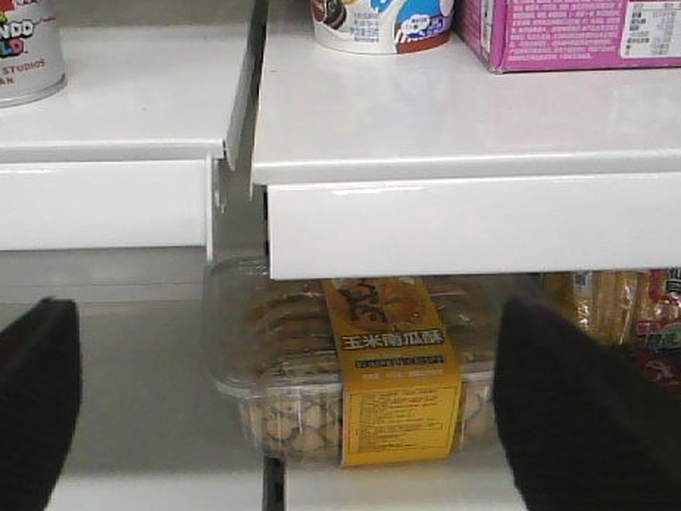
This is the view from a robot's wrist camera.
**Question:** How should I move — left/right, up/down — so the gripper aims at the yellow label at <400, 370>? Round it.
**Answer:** right 7 cm; down 20 cm

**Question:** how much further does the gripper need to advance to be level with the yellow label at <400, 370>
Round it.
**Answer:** around 27 cm

